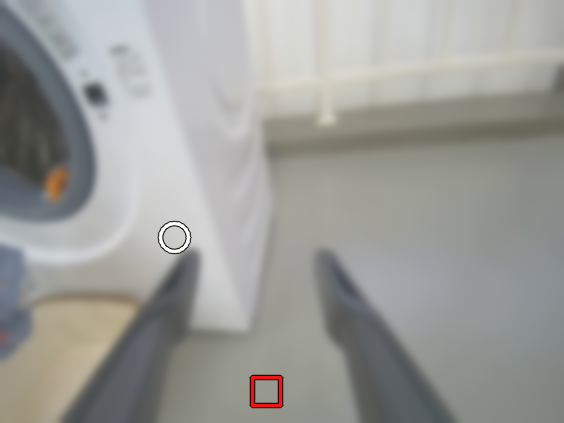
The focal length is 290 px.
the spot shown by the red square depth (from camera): 43.5 centimeters.
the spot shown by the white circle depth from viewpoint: 37.3 centimeters.
